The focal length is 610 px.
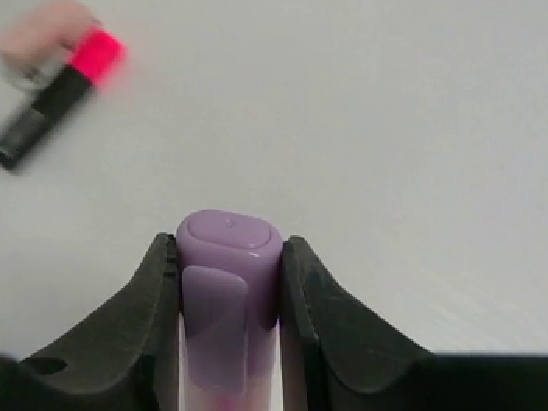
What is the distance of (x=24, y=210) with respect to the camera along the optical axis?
1.149 feet

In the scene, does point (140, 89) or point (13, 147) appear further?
point (140, 89)

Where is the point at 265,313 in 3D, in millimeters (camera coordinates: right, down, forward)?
(-2, 24, 138)

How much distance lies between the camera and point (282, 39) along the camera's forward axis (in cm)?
39.5

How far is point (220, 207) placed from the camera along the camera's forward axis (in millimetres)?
355

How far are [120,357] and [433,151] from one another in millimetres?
319

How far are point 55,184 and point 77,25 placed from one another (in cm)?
9.9

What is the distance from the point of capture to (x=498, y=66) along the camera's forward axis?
1.290 ft

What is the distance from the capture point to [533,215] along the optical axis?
36.0 cm

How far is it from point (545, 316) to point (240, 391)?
0.801 ft

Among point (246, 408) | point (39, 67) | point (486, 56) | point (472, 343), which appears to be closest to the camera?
point (246, 408)

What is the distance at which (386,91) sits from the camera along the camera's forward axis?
0.385 meters

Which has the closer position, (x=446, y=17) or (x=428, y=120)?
(x=428, y=120)

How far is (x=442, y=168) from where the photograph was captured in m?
0.368

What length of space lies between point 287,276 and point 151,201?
247 millimetres

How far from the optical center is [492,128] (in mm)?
378

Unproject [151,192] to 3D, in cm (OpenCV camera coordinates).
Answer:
(-7.2, -0.8, 35.7)

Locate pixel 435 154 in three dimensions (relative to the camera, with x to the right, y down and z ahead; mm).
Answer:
(96, -31, 371)

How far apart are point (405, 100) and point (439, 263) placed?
104 millimetres

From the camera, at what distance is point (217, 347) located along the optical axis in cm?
14.1

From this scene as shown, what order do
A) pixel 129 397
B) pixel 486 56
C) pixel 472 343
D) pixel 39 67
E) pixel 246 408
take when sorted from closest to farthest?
1. pixel 129 397
2. pixel 246 408
3. pixel 472 343
4. pixel 39 67
5. pixel 486 56

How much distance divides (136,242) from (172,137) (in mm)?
68

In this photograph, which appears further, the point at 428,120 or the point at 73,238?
the point at 428,120
